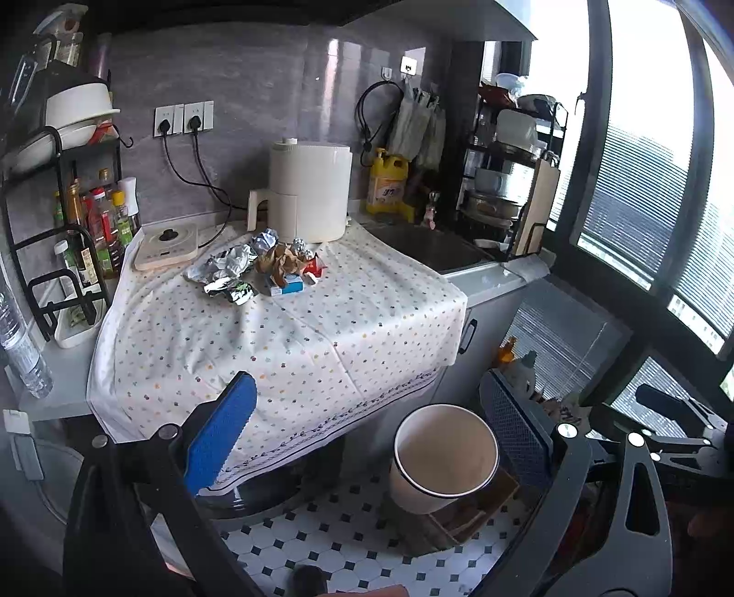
Q1. Find the depth of the point at column 231, row 143.
A1. Approx. 670 mm.

Q2. Depth-wise, how much farther is the point at column 552, row 404 than the point at column 228, row 93?
A2. Approx. 279 mm.

Q3. I'd like the distance from the camera to the point at column 157, row 295.
A3. Approx. 454 mm.

Q4. What is the depth value of the point at column 209, row 480?
A4. Approx. 68 mm.

Q5. distance camera the point at column 368, row 246
A5. Approx. 739 mm.

Q6. need distance the point at column 282, row 471 to the point at column 368, row 246
A6. Approx. 670 mm.

Q7. Where along the depth axis is the point at column 282, row 471, counting from the camera?
A7. Approx. 651 mm.

